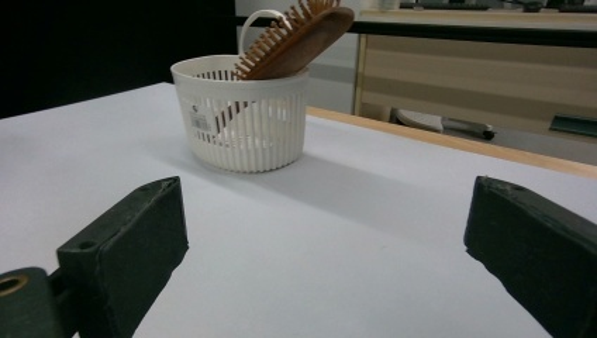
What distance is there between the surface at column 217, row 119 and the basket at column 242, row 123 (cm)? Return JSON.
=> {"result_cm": 2.6}
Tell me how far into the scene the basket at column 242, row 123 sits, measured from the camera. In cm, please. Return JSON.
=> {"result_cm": 29.9}
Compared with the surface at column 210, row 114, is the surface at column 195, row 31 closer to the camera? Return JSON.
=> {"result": false}
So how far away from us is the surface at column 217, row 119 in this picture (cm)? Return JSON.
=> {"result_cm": 30.2}
